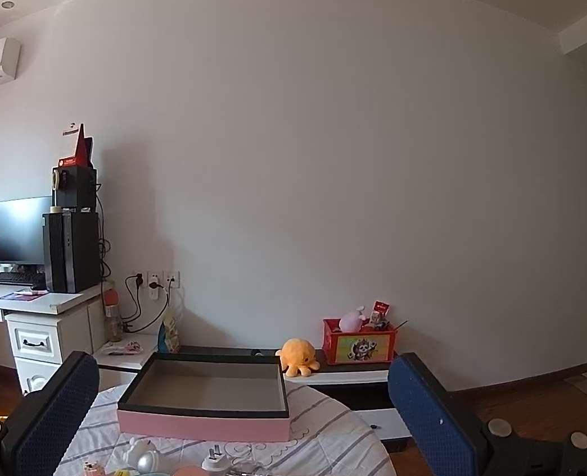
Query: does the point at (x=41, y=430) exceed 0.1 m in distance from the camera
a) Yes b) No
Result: b) No
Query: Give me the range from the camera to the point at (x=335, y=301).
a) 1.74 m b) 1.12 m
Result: a) 1.74 m
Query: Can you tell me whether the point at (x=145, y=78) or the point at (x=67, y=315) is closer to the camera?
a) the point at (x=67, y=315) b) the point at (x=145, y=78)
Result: a) the point at (x=67, y=315)
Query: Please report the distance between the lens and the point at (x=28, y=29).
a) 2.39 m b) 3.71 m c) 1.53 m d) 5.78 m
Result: c) 1.53 m
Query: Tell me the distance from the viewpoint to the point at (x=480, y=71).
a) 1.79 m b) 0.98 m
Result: a) 1.79 m
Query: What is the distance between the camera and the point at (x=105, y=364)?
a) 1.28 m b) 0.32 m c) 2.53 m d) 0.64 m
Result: a) 1.28 m
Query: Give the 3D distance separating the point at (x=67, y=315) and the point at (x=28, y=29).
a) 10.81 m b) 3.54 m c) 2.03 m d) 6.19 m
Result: c) 2.03 m
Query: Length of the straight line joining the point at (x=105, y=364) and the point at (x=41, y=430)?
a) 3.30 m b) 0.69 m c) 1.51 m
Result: c) 1.51 m
